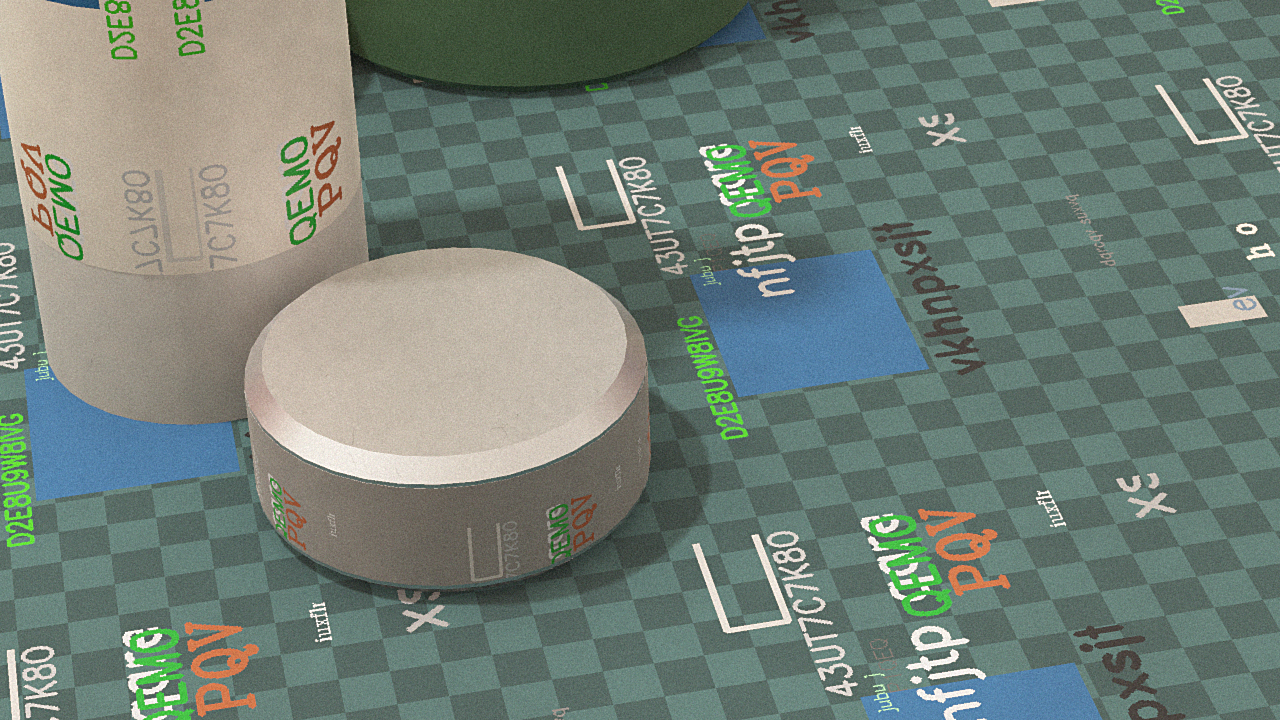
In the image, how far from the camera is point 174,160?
0.694m

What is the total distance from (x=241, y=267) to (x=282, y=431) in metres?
0.053

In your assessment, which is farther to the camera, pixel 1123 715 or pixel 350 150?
pixel 350 150

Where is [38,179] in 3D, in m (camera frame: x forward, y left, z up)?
(0.712, 0.130, 0.039)

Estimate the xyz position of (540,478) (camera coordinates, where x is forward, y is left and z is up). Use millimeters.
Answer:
(667, 20, -24)

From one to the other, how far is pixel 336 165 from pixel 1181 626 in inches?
8.20

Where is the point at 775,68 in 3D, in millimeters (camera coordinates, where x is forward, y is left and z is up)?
(855, -35, 76)

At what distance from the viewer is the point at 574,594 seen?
68.0 cm

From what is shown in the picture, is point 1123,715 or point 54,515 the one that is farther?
point 54,515

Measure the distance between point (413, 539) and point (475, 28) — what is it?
0.205 meters

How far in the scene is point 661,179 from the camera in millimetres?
812

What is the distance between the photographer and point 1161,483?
2.312 ft

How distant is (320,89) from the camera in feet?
2.319

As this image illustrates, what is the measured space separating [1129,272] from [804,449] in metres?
0.103

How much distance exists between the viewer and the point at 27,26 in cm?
68.6

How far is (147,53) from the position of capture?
2.228 feet

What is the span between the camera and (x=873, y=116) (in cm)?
83.3

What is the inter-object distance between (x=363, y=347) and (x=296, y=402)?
2.3cm

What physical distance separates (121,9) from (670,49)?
21.2cm

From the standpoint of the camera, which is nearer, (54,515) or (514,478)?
(514,478)

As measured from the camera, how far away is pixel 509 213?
2.629 ft
